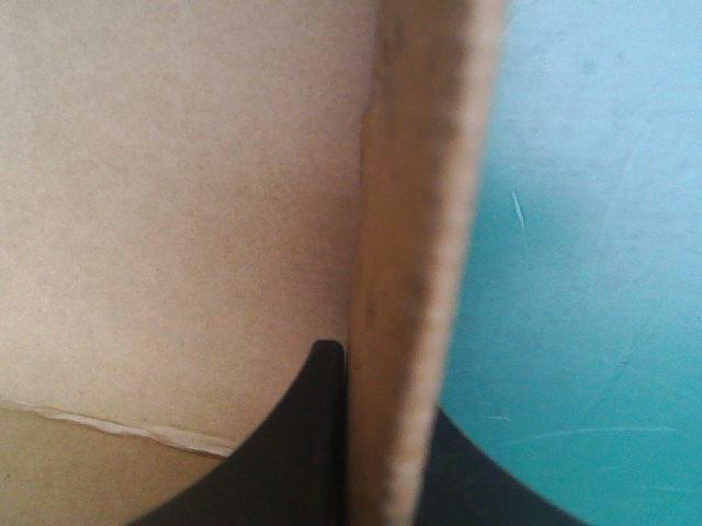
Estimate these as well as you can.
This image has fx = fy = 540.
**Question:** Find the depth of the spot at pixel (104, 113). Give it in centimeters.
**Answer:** The camera is 14.8 cm from the spot at pixel (104, 113).

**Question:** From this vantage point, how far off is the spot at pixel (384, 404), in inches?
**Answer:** Close to 3.6 in.

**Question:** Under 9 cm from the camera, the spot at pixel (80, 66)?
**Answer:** no

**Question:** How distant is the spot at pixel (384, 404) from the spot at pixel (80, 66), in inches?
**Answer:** Around 4.7 in, point to point.

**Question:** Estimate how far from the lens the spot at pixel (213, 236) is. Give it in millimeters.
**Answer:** Estimated at 155 mm.

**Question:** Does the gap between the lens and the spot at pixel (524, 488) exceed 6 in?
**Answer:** no

